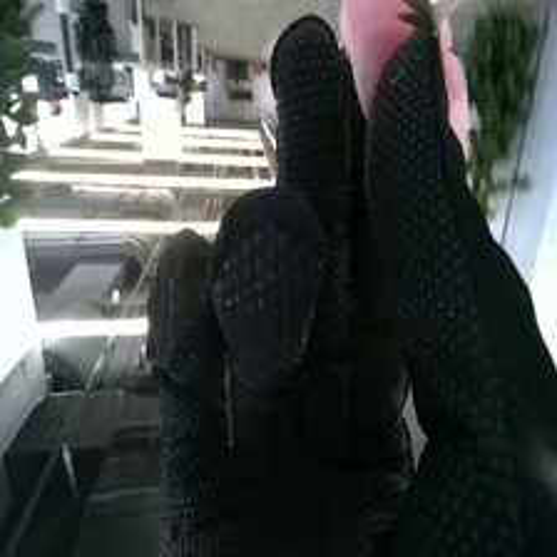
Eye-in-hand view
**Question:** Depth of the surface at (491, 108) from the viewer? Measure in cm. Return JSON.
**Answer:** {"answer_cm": 153.8}

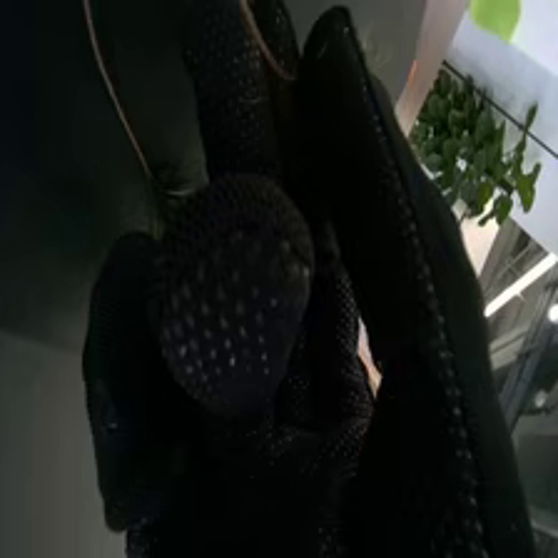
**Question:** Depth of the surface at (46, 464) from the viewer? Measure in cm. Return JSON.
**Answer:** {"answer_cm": 14.1}

